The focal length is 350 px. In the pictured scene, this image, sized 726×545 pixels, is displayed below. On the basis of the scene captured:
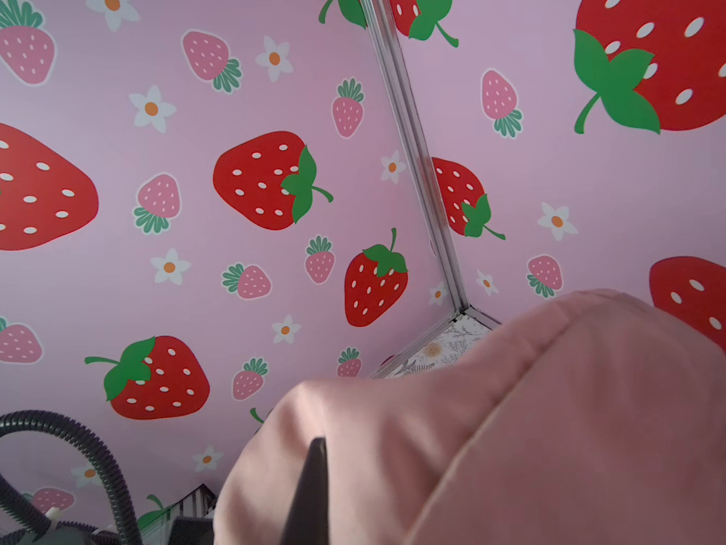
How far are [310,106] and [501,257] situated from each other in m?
0.466

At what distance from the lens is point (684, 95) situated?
1.208ft

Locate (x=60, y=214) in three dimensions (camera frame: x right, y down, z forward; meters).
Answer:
(-0.470, -0.085, 0.508)

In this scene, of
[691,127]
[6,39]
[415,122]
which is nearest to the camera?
[691,127]

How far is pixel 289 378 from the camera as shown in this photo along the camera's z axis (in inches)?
31.20

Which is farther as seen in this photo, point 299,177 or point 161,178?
point 299,177

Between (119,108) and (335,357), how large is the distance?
61.6 cm

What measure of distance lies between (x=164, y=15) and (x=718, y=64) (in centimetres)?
65.6

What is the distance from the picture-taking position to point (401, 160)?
0.756m

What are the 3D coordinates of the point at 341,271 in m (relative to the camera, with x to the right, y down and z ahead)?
(-0.051, -0.003, 0.768)

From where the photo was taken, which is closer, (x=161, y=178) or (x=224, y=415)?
(x=161, y=178)

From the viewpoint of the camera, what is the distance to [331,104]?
2.127 feet

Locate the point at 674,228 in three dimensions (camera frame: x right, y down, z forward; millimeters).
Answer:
(364, -49, 449)

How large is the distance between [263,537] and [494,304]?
0.792m

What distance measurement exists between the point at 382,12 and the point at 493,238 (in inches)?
17.57

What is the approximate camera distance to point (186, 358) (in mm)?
668

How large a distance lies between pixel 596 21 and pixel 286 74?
439mm

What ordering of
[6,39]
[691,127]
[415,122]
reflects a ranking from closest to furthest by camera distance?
1. [691,127]
2. [6,39]
3. [415,122]

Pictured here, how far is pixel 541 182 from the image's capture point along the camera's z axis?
575 millimetres

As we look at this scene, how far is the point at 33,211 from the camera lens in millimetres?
492

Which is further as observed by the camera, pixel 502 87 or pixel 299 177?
pixel 299 177

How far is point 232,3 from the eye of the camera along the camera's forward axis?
1.724 ft

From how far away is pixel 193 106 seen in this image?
0.544 meters
